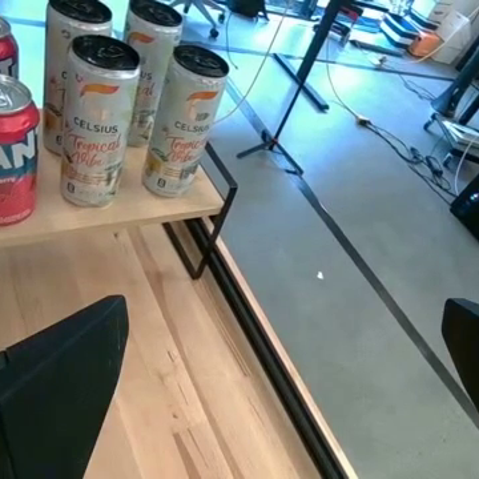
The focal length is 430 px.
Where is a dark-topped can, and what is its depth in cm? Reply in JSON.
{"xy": [196, 80], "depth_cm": 39.5}
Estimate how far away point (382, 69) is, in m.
4.403
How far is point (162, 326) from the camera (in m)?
0.546
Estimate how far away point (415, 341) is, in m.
1.935
